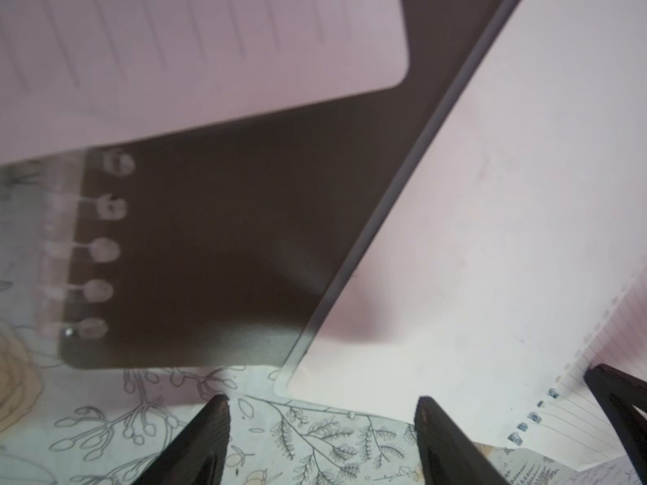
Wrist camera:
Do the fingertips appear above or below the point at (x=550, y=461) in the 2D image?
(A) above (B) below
(A) above
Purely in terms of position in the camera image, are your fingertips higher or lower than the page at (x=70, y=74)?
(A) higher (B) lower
(B) lower
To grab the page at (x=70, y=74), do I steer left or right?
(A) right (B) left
(B) left
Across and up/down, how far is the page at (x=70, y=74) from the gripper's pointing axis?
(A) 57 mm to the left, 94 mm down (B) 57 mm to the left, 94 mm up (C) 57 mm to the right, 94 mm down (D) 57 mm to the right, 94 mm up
(B) 57 mm to the left, 94 mm up
